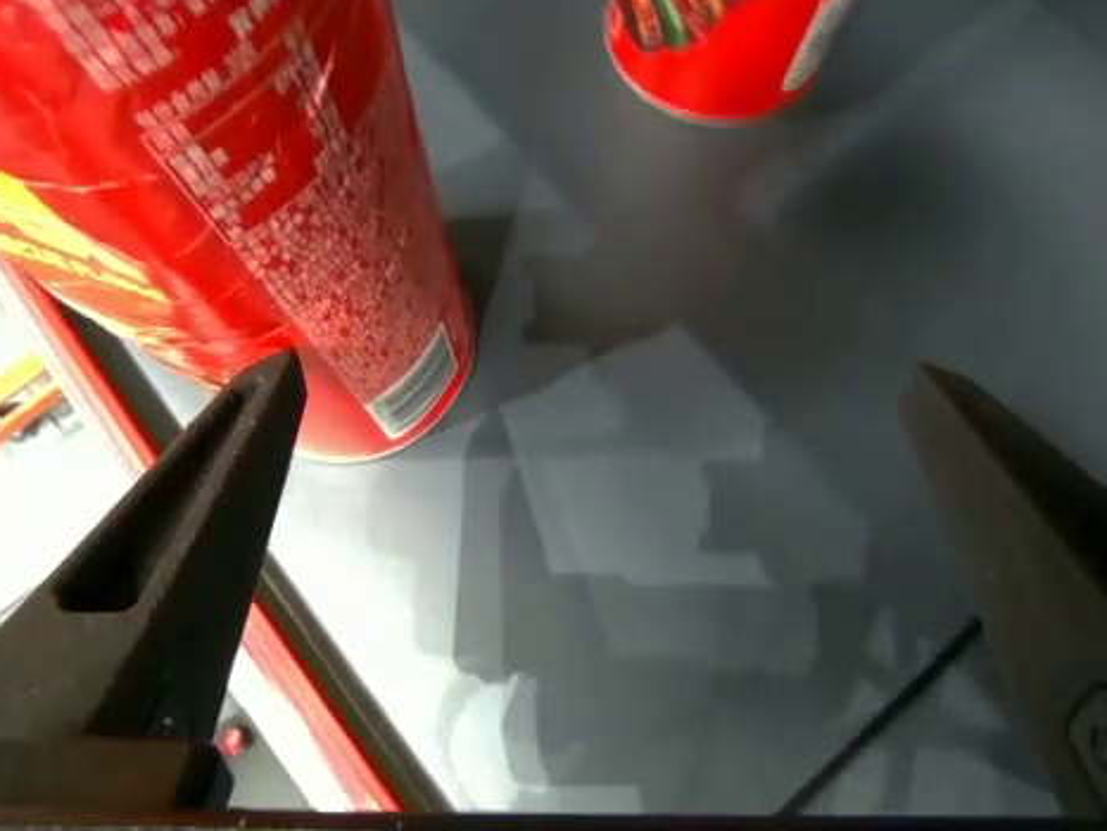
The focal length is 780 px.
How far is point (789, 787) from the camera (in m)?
0.188
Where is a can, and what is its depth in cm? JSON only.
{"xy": [716, 36], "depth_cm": 20.6}
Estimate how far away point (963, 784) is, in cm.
18.9
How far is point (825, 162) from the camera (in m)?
0.243
